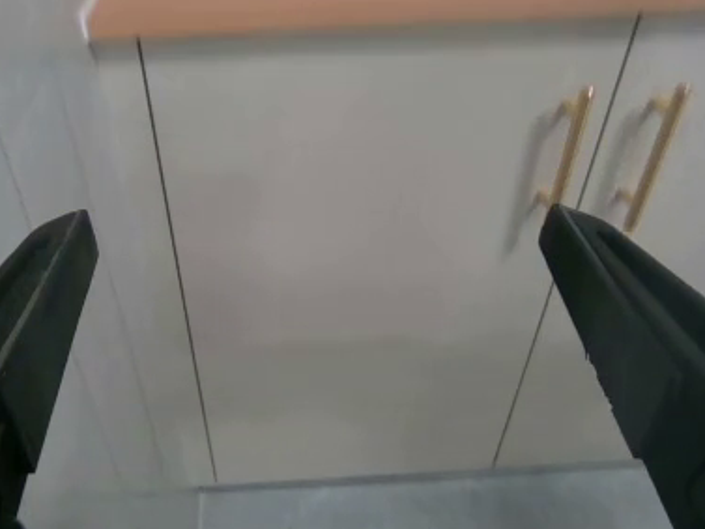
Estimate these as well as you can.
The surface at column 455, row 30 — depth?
Approximately 471 mm.
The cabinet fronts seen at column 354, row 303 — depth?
Approximately 651 mm.
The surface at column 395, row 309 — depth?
Approximately 668 mm.
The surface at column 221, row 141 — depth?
Approximately 495 mm.
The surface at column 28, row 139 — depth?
Approximately 305 mm.
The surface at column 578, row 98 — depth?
Approximately 523 mm.
